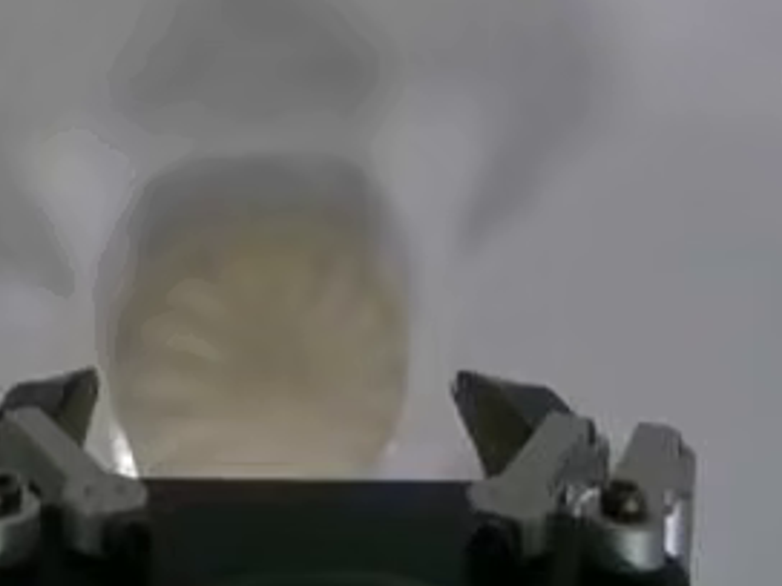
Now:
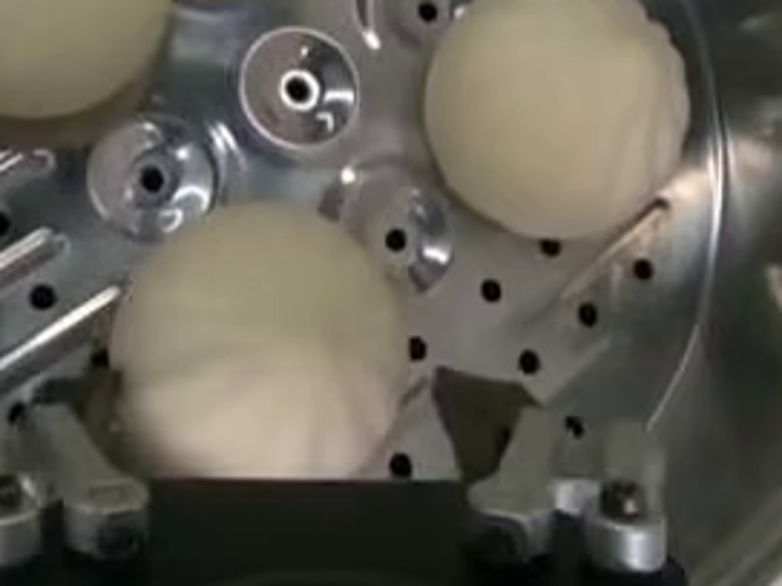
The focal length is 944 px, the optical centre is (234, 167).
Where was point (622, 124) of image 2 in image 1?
out of view
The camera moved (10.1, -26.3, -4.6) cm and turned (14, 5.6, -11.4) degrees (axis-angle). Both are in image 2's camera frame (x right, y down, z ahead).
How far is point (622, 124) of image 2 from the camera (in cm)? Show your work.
Same point in image 1: out of view, so can't triangulate
Depth by eye ≈ 24.0 cm
